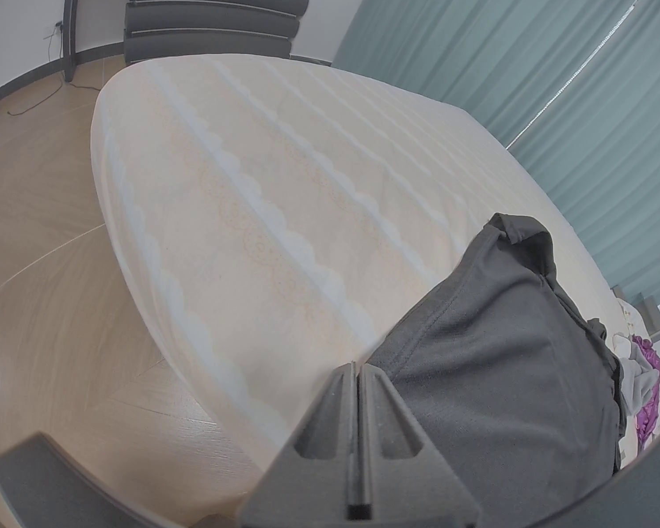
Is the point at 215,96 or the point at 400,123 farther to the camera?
the point at 400,123

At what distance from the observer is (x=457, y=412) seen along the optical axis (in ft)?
0.382

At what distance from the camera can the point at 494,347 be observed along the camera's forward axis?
0.152 m

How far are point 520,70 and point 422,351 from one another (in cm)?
176.0

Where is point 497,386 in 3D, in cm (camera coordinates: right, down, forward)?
(12.7, 9.8, 13.8)

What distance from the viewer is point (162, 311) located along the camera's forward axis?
108 millimetres

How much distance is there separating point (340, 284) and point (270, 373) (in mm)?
65

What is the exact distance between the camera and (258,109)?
0.205 meters

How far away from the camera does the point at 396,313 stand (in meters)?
0.147

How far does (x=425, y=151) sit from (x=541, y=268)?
251 mm

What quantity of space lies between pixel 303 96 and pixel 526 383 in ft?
1.322

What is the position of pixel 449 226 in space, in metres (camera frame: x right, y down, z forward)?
(0.128, -0.040, 0.225)

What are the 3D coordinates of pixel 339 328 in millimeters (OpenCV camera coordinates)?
(5, 37, 128)

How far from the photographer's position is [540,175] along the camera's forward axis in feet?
3.377

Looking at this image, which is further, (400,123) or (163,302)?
(400,123)

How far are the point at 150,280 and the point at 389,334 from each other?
0.466ft

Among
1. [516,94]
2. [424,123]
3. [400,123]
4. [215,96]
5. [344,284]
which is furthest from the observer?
[516,94]

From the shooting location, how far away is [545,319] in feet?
0.665

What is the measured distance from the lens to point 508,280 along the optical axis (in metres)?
0.197

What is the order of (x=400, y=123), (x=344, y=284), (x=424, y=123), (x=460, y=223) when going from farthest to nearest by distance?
(x=424, y=123) > (x=400, y=123) > (x=460, y=223) > (x=344, y=284)

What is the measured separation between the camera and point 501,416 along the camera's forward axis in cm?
12.1

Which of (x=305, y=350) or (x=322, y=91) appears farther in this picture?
(x=322, y=91)

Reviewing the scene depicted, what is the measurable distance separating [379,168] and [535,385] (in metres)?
0.268
